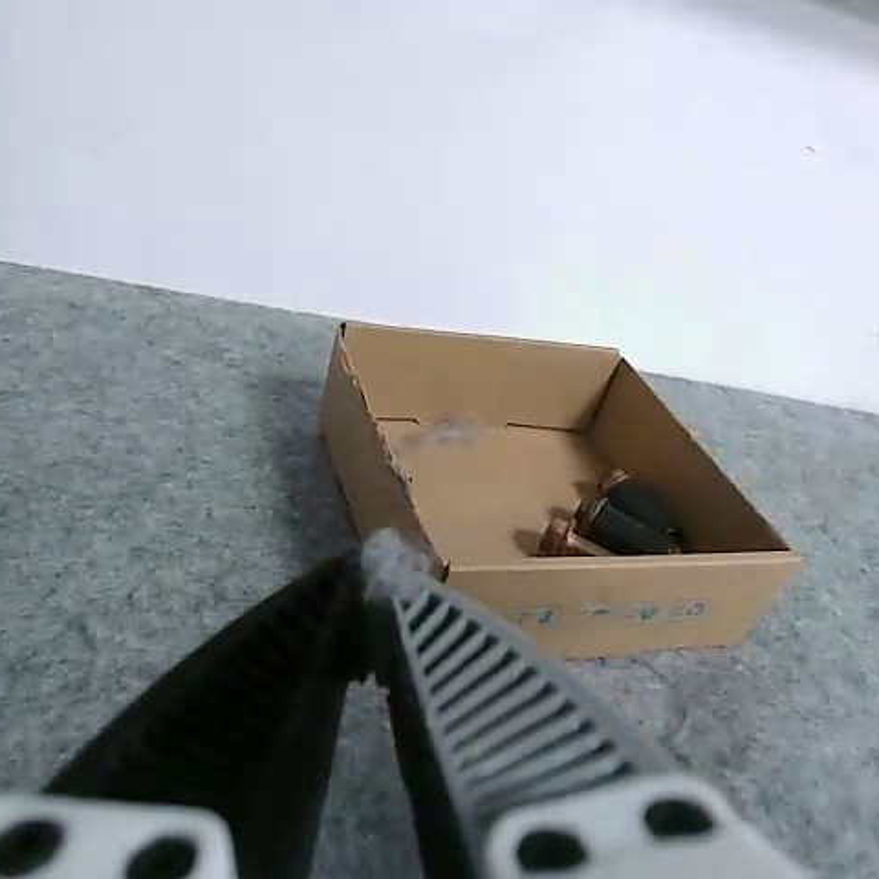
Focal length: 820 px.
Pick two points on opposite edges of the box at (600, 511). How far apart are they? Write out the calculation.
Physical span ≈ 20.2 cm
Endpoints: (335, 340), (758, 613)
Span in pixels = √((758 − 335)² + (613 − 340)²) = 503 px
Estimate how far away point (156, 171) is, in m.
0.42
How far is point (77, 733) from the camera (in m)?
0.23
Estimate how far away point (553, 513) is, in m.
0.37
